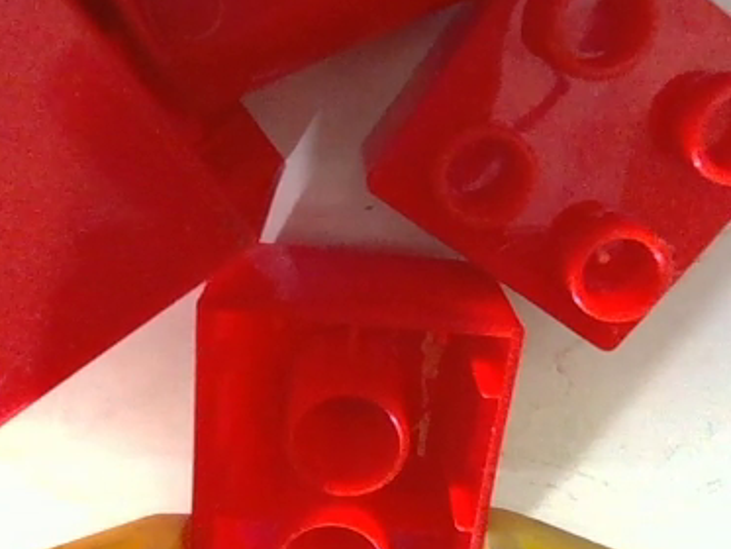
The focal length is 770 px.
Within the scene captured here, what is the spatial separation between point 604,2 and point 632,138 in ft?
0.04

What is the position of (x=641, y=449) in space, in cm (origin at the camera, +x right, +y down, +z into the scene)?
(3.7, 2.4, 10.6)

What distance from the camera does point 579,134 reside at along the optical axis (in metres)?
0.07

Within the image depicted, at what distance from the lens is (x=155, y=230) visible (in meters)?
0.06

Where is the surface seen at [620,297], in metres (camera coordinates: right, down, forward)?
(0.024, 0.002, 0.075)

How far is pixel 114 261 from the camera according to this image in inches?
2.47

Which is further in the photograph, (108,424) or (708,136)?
(108,424)

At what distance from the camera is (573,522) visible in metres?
0.11

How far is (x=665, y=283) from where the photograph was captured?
7.3cm

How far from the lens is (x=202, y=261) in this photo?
63 millimetres

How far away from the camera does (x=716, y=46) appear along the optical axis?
0.227 feet

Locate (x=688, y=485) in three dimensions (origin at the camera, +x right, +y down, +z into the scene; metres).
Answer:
(0.044, 0.029, 0.108)

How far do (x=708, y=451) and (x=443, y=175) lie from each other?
2.50 inches

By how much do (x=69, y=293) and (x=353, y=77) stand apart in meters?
0.04

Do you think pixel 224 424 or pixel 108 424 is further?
pixel 108 424

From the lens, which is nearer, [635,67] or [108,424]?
[635,67]

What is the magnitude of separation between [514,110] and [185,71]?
0.096ft

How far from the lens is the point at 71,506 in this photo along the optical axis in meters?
0.11

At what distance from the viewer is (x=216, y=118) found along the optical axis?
7.4 centimetres

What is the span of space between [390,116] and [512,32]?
0.72 inches
